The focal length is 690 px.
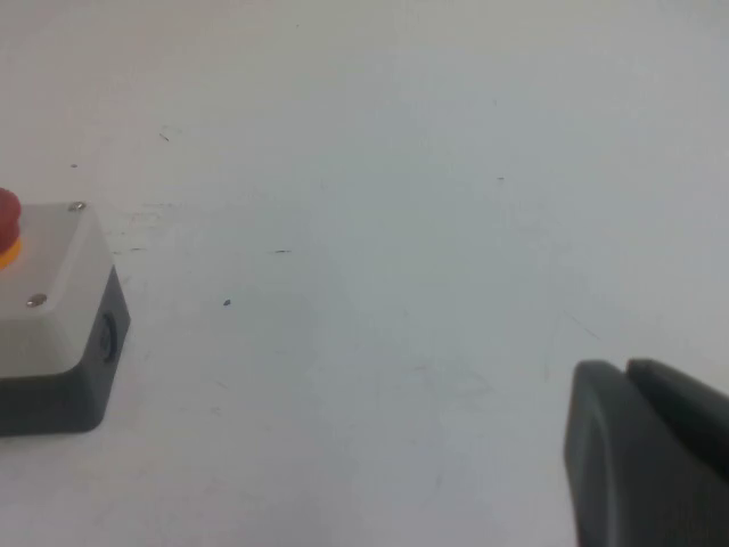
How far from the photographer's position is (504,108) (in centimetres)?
48.7

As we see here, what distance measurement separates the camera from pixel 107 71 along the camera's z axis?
1.837ft

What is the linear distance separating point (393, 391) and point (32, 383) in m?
0.14

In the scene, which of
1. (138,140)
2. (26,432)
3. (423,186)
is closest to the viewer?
(26,432)

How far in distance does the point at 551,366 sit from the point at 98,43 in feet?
1.63

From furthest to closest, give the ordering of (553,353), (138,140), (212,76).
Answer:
1. (212,76)
2. (138,140)
3. (553,353)

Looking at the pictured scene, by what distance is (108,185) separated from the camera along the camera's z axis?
0.43 meters

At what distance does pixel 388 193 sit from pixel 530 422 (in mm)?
179

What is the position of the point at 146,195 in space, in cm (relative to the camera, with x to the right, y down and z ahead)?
(-12.6, -5.2, 41.6)

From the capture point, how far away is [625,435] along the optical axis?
7.2 centimetres

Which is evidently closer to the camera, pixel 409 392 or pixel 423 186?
pixel 409 392

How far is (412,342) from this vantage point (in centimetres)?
31.5

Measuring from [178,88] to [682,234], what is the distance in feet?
1.22

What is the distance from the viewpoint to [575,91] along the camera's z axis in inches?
19.78

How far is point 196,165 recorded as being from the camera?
17.39 inches

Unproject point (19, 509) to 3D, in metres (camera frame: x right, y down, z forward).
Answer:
(-0.124, 0.085, 0.256)

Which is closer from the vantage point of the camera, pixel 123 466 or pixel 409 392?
pixel 123 466

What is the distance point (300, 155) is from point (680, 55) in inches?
12.70

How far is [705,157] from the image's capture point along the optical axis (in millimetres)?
426

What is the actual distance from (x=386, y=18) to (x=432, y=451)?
475 mm

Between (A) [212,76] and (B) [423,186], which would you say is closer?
(B) [423,186]

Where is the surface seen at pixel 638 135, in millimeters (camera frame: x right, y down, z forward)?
(184, -95, 452)

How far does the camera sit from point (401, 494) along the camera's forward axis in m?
0.26
